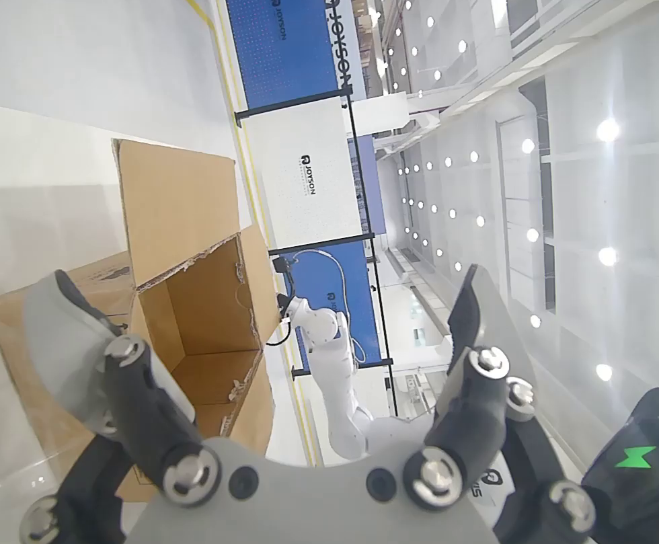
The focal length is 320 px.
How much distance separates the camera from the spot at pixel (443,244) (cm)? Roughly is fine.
The spot at pixel (443,244) sits about 777 cm away.
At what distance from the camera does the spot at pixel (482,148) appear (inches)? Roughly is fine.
Approximately 236 in.
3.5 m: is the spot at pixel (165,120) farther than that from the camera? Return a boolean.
False
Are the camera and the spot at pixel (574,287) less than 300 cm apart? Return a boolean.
False
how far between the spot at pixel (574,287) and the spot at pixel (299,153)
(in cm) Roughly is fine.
Straight line: 450 cm.
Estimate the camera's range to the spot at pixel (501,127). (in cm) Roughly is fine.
Maybe 549 cm.
